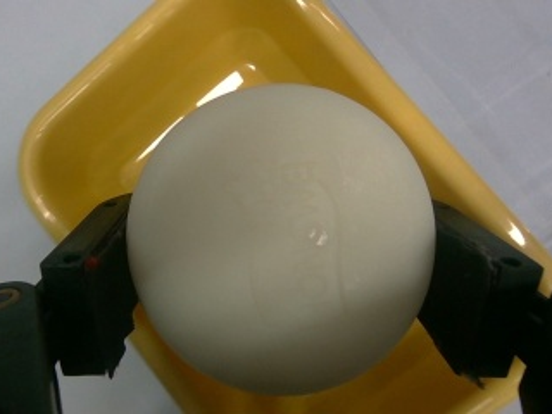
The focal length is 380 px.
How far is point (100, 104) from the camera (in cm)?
10.8
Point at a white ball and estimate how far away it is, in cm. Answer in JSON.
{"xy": [280, 221], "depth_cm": 6.6}
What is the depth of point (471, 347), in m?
0.07
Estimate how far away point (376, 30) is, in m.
0.12
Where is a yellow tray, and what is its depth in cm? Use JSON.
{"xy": [204, 47], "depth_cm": 11.3}
